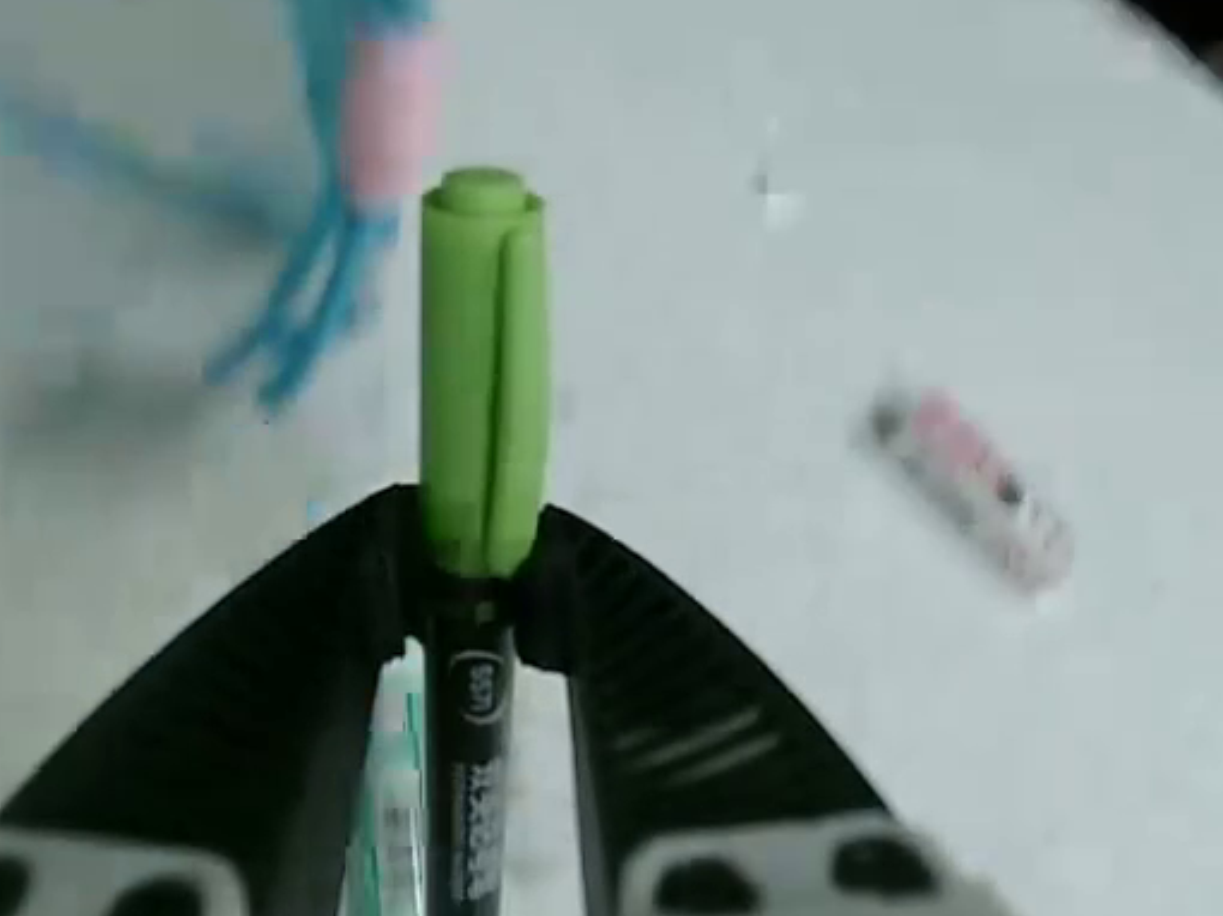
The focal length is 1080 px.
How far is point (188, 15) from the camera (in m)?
0.30
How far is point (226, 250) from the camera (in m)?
0.28
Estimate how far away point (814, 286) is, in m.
0.32
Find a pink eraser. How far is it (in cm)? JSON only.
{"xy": [967, 490], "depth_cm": 31.1}
